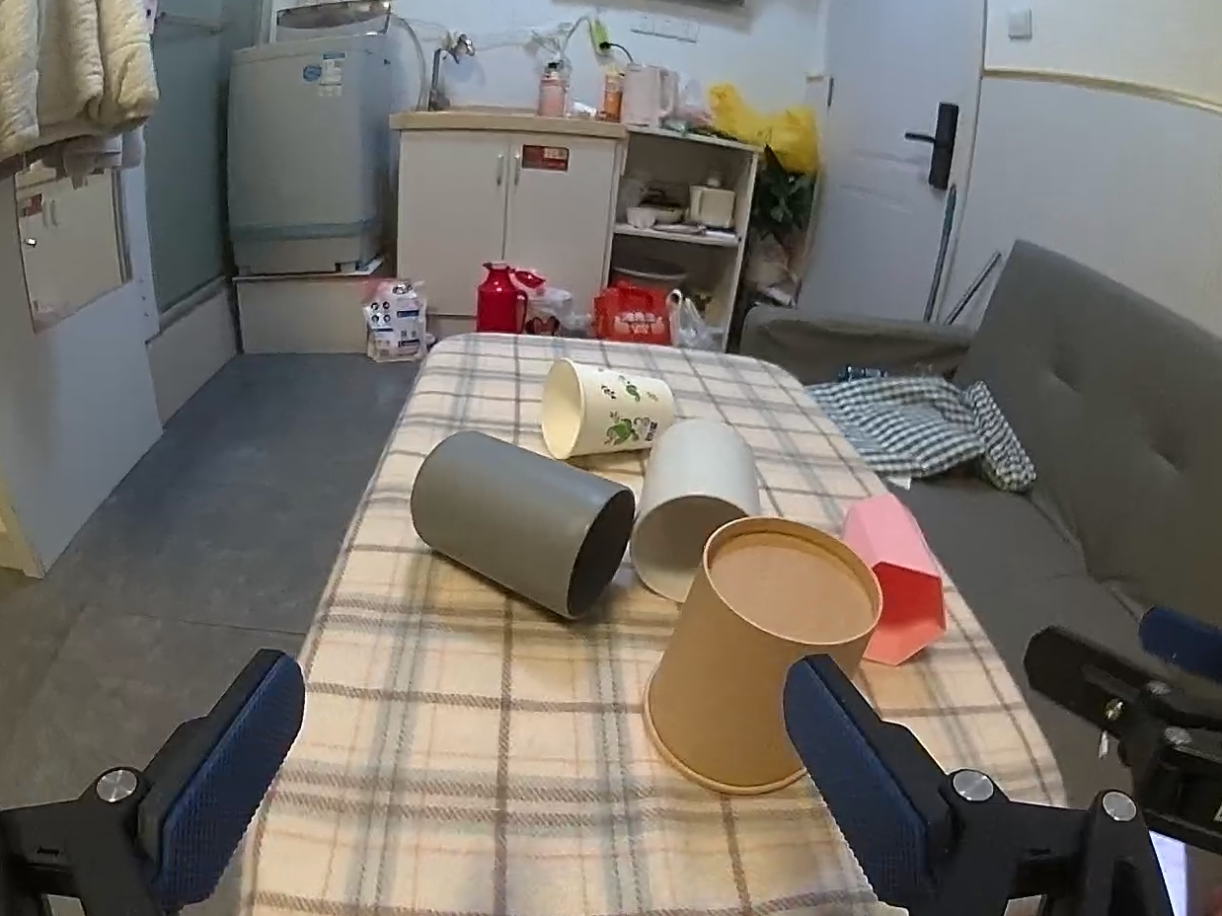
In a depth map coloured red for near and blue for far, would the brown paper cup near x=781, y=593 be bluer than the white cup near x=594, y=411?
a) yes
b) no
b
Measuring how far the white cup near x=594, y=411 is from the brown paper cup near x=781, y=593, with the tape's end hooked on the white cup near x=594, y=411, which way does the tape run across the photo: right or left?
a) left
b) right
b
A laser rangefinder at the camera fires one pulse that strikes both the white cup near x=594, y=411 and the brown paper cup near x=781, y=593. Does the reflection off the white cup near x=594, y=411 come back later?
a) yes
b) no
a
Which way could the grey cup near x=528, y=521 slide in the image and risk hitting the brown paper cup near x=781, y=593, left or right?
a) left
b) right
b
